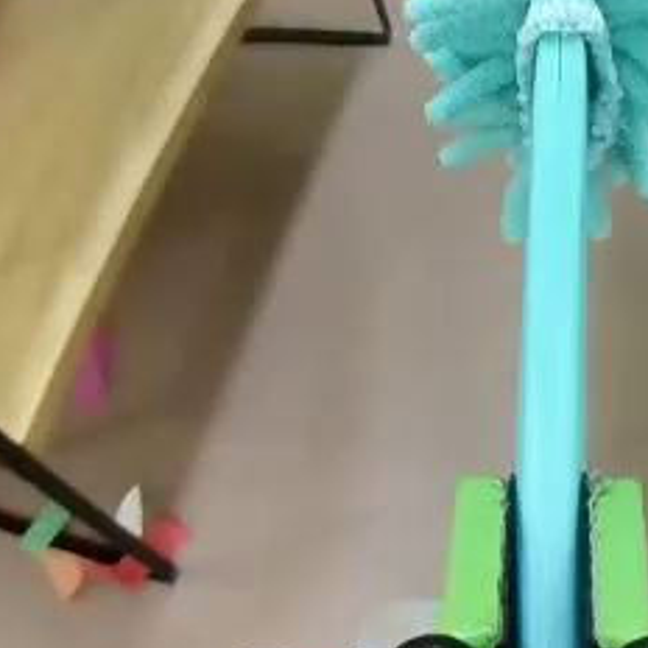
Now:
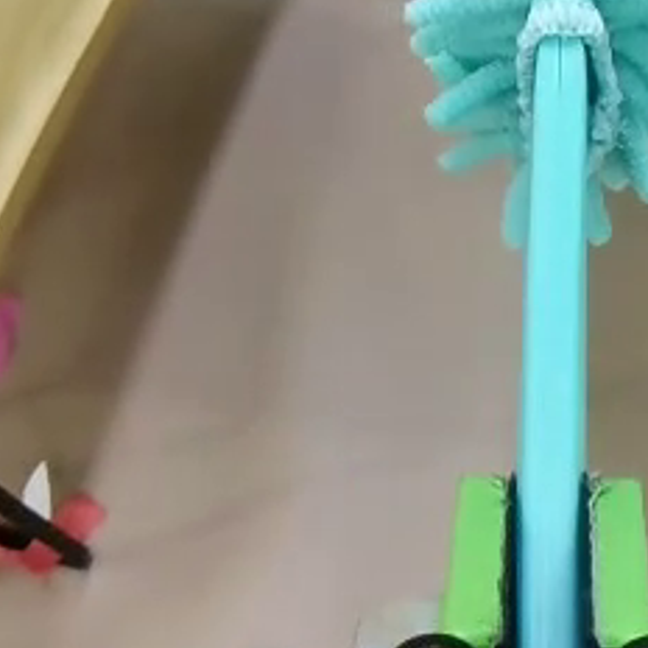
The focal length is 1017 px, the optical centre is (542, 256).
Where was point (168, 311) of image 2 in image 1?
[254, 350]
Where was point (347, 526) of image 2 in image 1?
[412, 546]
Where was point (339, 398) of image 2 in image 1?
[408, 430]
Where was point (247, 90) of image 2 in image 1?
[327, 147]
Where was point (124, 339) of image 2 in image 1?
[213, 375]
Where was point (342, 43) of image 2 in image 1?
[414, 102]
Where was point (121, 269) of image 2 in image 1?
[211, 311]
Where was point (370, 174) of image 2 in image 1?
[439, 226]
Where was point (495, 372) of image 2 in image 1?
hidden
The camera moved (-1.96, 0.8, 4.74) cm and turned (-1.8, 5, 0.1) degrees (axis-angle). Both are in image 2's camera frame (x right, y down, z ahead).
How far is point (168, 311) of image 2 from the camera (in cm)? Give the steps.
Match in image 1: (254, 350)
Lens distortion: too large to triangulate
Depth by eye: about 51.8 cm
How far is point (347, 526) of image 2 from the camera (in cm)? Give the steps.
Match in image 1: (412, 546)
Lens distortion: too large to triangulate
Depth by eye: about 45.3 cm
